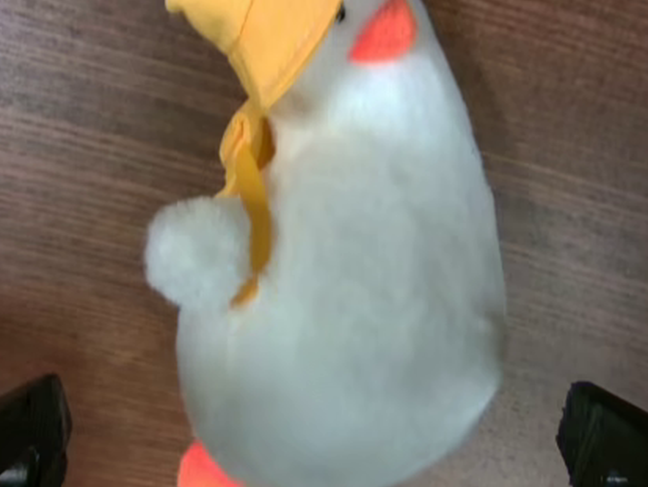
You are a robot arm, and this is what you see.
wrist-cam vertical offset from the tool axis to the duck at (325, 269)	2.2 centimeters up
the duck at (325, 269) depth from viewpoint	9.6 centimeters
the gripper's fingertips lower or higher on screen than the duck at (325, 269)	lower
